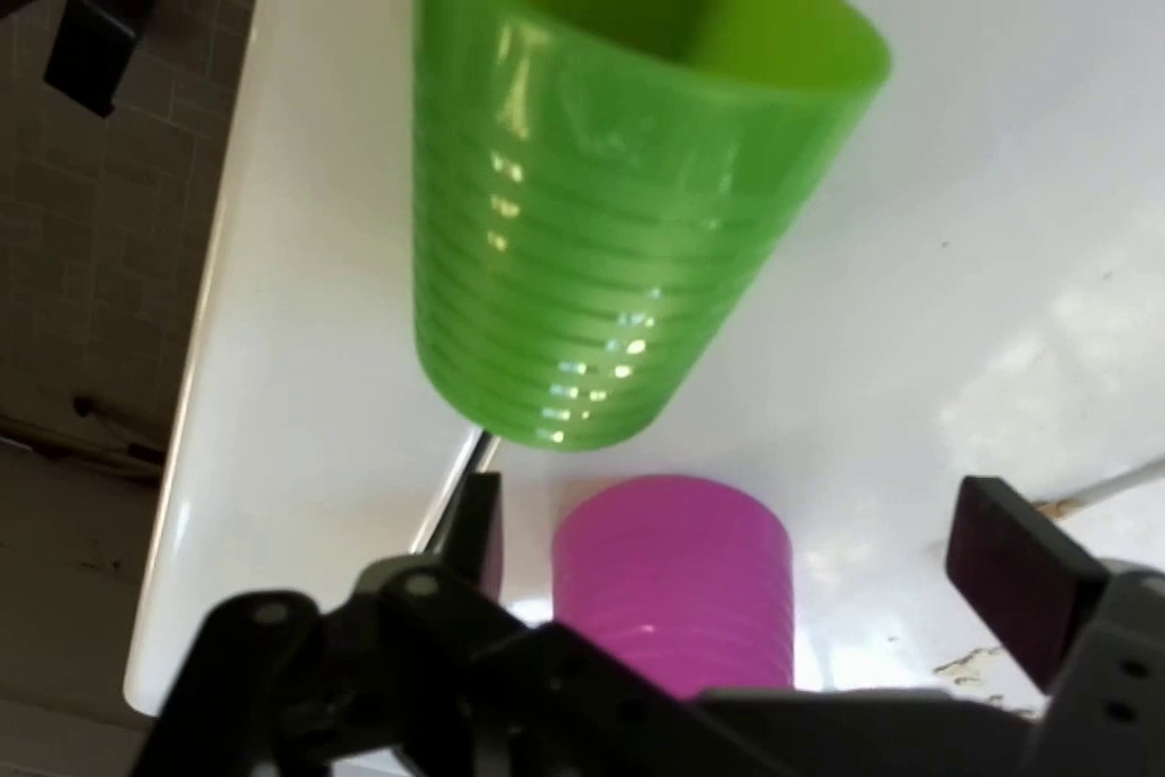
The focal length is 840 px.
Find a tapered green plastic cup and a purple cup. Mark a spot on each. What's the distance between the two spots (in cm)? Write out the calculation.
Tapered green plastic cup: at (634, 123), depth ~ 10.8 cm
Purple cup: at (670, 549), depth ~ 22.9 cm
Difference in the image plane ~ 7.7 cm
Depth difference = 22.9 - 10.8 = 12.1 cm
Total distance = sqrt(difference in the image plane**2 + depth difference**2) = sqrt(7.7**2 + 12.1**2) = 14.3 cm
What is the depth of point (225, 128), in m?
1.162
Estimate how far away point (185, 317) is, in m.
1.377
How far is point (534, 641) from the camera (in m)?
0.096
